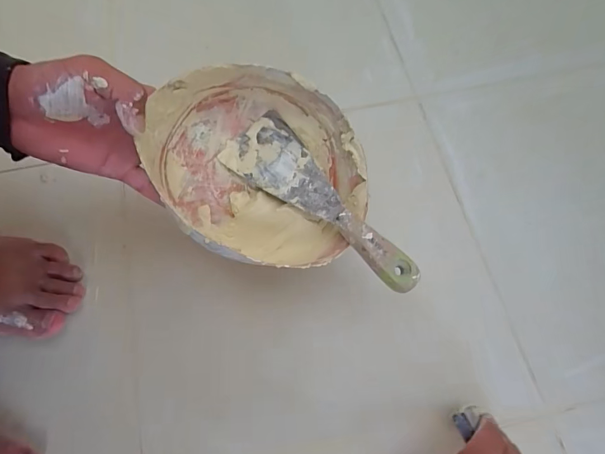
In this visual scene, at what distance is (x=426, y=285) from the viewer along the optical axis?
1.400 feet

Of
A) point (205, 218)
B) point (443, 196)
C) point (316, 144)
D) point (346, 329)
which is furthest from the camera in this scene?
point (443, 196)

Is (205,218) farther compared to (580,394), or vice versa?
(580,394)

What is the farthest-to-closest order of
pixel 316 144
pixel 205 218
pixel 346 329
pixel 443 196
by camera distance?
pixel 443 196, pixel 346 329, pixel 316 144, pixel 205 218

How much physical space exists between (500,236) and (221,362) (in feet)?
1.192

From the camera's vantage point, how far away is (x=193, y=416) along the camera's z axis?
14.91 inches

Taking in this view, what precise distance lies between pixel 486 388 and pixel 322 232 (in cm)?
25.0

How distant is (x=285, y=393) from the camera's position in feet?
1.272

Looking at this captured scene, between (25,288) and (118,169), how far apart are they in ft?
0.633

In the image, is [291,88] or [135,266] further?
[135,266]

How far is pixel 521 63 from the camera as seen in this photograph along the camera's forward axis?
21.31 inches

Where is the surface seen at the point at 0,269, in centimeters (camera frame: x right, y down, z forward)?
(-31.4, 4.5, 38.0)

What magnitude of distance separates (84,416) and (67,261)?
0.538ft

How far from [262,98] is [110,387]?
33.1 cm

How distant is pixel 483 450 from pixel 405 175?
297 millimetres

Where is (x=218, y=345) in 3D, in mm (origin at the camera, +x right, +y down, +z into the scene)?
(-92, 131, 403)

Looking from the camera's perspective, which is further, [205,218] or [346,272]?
[346,272]

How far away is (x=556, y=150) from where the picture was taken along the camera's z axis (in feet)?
1.530

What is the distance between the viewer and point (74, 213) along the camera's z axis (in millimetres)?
439

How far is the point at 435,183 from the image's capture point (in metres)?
0.464

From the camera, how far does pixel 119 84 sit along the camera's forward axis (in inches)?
9.99

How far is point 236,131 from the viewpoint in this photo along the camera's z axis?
33.6cm

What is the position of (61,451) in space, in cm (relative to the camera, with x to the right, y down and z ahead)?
(-23.2, 21.7, 35.2)
